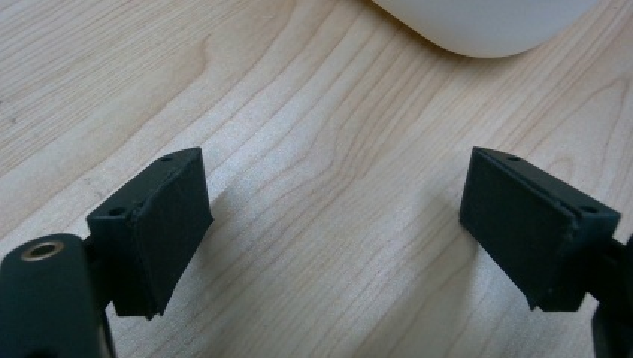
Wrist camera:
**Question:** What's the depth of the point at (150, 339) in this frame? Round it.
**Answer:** 9 cm

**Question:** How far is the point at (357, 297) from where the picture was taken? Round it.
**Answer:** 9 cm

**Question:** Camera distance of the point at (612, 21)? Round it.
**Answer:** 14 cm

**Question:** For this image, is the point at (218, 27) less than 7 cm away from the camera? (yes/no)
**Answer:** no

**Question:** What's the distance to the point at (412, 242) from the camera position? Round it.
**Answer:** 10 cm

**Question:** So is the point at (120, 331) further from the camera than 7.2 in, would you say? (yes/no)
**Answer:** no

